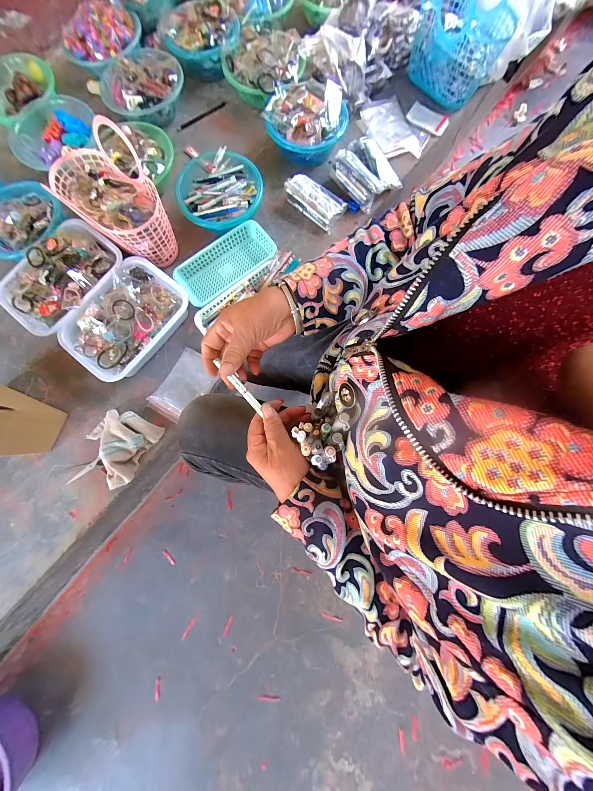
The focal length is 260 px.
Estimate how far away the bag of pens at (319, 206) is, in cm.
74.3
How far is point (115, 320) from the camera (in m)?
0.631
